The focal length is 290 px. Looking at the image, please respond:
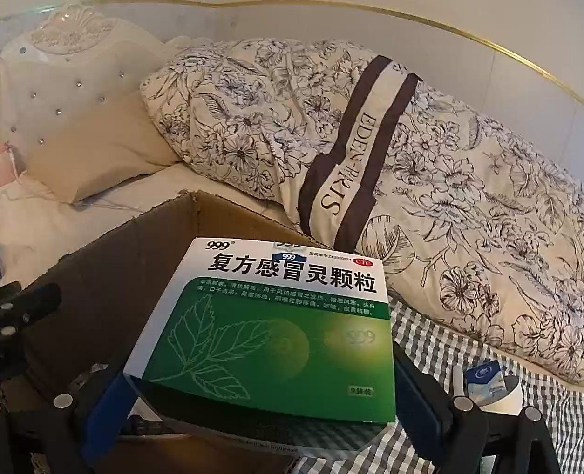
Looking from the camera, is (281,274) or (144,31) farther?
(144,31)

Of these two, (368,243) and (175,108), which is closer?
(368,243)

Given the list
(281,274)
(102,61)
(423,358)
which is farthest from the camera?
(102,61)

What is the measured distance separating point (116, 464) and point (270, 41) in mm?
954

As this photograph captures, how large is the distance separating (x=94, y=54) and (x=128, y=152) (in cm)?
56.6

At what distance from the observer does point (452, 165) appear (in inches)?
22.07

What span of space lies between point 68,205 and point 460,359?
0.79m

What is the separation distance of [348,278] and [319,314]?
0.066 feet

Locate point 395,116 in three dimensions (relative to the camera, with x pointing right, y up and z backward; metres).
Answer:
(0.238, 0.274, -0.584)

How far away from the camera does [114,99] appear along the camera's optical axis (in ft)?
2.72

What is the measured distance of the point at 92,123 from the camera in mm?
607

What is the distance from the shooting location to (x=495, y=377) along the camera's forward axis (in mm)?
267

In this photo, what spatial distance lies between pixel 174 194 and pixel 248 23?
3.590ft

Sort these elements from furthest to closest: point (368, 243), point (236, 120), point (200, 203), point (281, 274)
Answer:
1. point (236, 120)
2. point (368, 243)
3. point (200, 203)
4. point (281, 274)

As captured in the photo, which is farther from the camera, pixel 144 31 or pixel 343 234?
pixel 144 31

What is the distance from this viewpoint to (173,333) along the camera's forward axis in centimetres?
8.3

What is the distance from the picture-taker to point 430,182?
551mm

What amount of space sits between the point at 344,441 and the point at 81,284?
238mm

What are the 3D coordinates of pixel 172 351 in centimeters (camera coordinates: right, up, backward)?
(-3.7, -3.5, -7.8)

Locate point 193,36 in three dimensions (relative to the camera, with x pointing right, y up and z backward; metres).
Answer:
(-0.445, 0.995, -1.089)

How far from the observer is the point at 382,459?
21.9 centimetres

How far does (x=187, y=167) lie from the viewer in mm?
702

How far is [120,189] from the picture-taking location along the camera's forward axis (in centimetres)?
56.9
